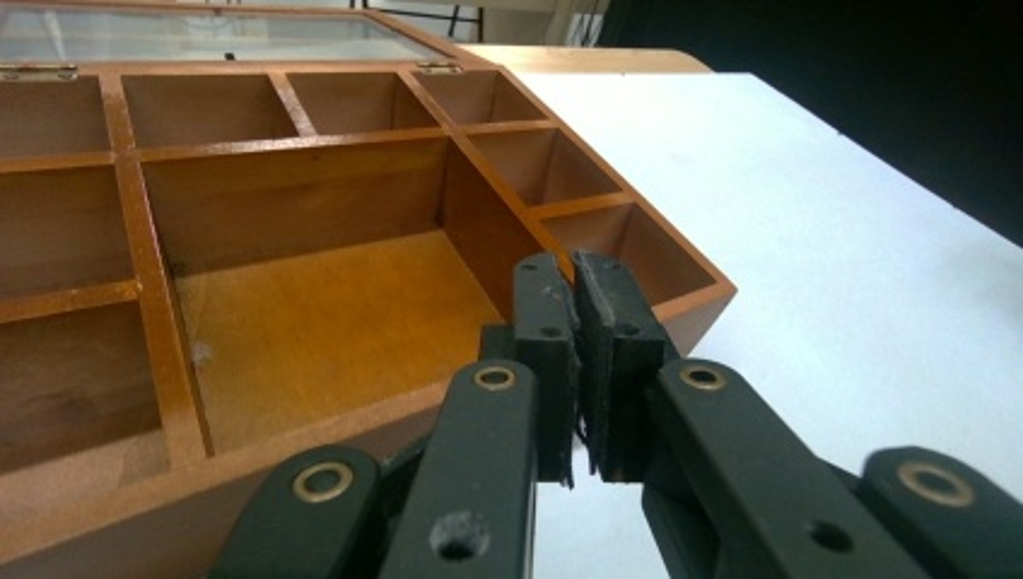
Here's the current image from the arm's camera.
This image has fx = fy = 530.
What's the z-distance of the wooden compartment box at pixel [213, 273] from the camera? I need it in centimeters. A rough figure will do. 21
